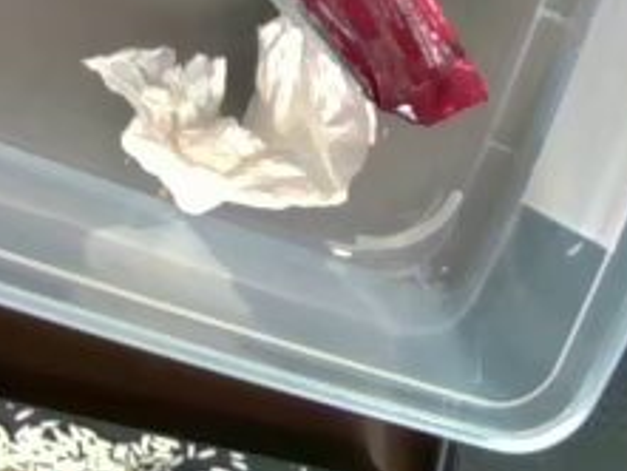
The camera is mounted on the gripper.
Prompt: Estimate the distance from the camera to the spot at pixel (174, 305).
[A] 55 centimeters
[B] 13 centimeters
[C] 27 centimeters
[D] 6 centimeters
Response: [C] 27 centimeters

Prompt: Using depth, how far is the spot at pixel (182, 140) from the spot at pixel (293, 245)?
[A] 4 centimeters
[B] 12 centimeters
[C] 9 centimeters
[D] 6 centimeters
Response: [D] 6 centimeters

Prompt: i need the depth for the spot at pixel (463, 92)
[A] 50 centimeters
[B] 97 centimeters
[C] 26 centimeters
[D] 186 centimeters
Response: [C] 26 centimeters

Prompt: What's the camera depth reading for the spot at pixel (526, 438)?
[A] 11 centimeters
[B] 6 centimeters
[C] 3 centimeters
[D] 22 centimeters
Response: [D] 22 centimeters

